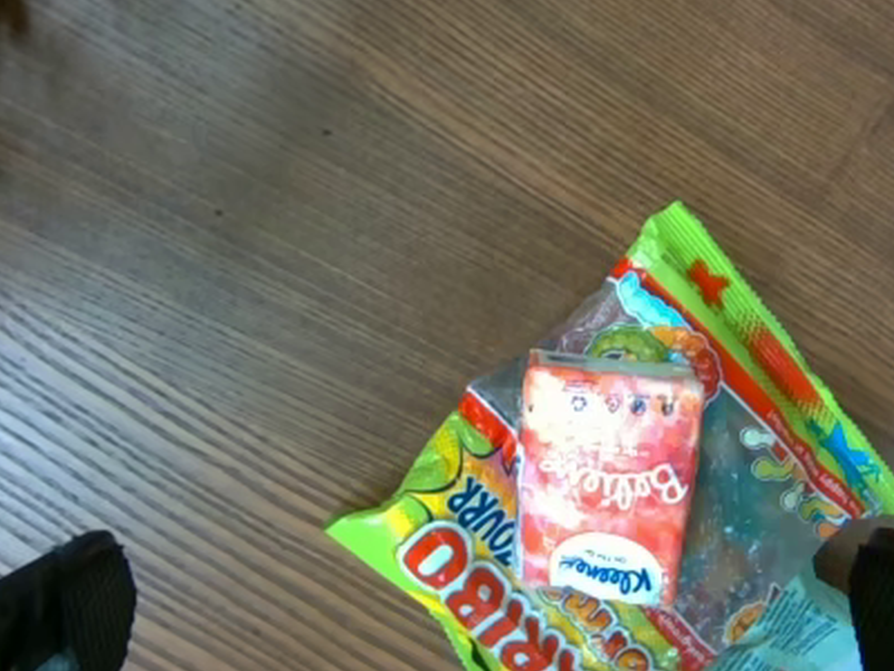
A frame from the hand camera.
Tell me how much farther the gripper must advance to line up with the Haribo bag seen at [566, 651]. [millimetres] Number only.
102
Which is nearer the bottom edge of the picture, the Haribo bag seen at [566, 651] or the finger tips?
the Haribo bag seen at [566, 651]
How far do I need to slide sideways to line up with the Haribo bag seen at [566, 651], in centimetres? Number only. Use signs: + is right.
+2.5
